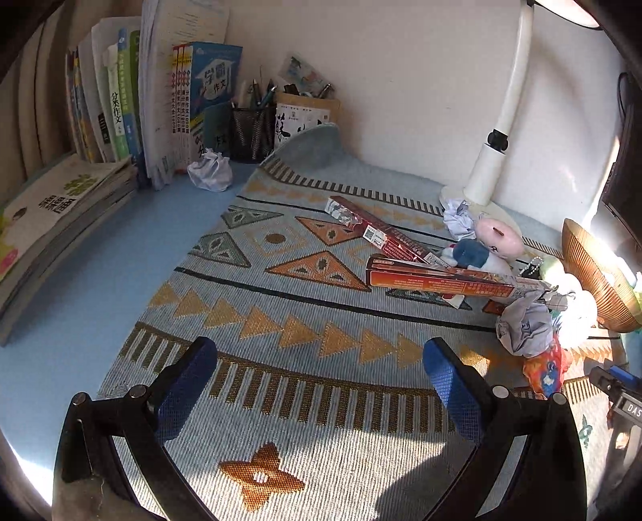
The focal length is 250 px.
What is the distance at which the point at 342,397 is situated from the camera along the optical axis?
129mm

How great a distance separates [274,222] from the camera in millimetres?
249

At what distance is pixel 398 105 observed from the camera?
331 millimetres

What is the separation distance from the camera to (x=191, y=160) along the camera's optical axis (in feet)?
1.019

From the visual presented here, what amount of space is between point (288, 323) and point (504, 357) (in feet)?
0.597

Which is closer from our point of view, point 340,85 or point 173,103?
point 173,103

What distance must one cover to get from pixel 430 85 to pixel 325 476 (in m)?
0.490

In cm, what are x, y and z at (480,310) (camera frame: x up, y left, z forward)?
(-4.0, -14.9, 19.0)

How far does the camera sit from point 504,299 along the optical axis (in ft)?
0.519

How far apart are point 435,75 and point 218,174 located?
375 millimetres

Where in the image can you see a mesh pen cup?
(251, 132)

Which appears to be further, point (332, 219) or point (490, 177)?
point (490, 177)

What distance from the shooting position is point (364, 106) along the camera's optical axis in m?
0.346

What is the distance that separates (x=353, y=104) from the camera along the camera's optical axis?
0.347 meters

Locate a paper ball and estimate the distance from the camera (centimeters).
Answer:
(211, 170), 27.1 centimeters

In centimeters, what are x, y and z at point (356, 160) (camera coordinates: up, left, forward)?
(18.9, -6.6, 40.3)

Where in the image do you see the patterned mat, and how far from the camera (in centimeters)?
(281, 281), 19.1 centimeters

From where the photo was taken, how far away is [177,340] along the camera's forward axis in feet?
0.458

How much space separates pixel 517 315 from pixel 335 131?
31.2 centimetres

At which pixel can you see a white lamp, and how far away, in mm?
[494, 160], 284 mm

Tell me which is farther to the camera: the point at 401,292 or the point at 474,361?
the point at 401,292
